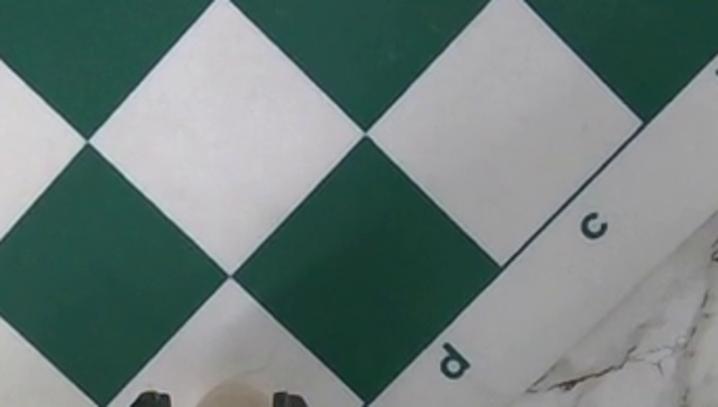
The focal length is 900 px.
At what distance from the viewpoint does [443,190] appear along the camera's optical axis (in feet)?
0.57

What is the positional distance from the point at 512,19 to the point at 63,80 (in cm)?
8.4

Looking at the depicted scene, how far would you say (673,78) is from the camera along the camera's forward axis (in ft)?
0.58

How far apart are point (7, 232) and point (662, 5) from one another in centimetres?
12.9

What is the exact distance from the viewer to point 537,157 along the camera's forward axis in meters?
0.18

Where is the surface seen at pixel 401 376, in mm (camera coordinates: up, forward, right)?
(-34, 176, 8)

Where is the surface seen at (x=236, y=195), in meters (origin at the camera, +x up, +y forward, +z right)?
(0.001, 0.171, -0.023)

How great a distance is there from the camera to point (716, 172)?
0.18 metres

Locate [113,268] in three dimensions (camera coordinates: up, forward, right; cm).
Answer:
(-1.2, 17.0, -4.7)

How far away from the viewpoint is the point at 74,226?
169 millimetres

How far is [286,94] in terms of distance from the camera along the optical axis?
0.17m

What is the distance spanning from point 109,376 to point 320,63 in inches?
2.85

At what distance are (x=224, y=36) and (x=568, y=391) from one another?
0.10 metres

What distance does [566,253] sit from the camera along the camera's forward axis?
17.7 centimetres

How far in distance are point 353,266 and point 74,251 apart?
54 millimetres

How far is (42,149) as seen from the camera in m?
0.17

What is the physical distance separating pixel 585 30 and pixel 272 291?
2.96 inches

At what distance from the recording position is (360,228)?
17.4cm
